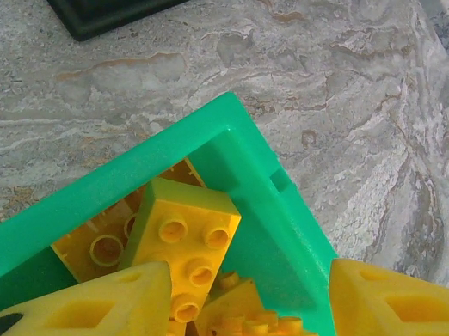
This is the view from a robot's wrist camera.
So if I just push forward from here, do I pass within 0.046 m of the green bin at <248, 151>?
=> Yes
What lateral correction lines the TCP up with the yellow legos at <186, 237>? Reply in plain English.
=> The left-right offset of the yellow legos at <186, 237> with respect to the end effector is 0.021 m left.
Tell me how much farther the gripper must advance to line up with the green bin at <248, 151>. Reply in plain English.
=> The green bin at <248, 151> lies ahead of the gripper tips, along the gripper axis, by 0.033 m.
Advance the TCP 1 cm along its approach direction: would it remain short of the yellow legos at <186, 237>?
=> Yes
